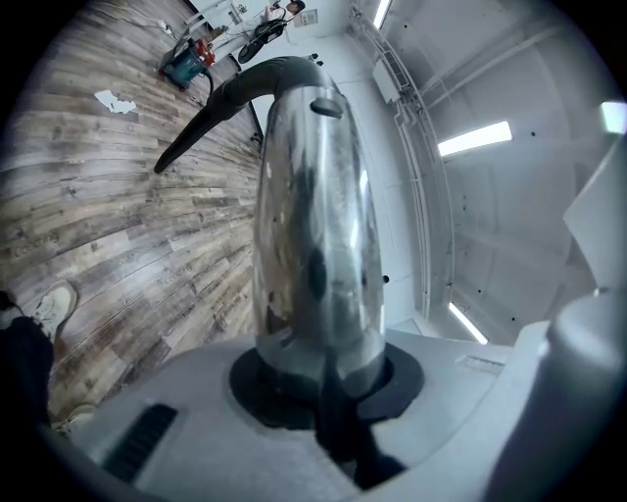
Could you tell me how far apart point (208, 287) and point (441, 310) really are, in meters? Approx. 5.41 m
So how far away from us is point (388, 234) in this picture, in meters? Approx. 3.34 m
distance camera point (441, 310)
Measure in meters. Approx. 3.49 m
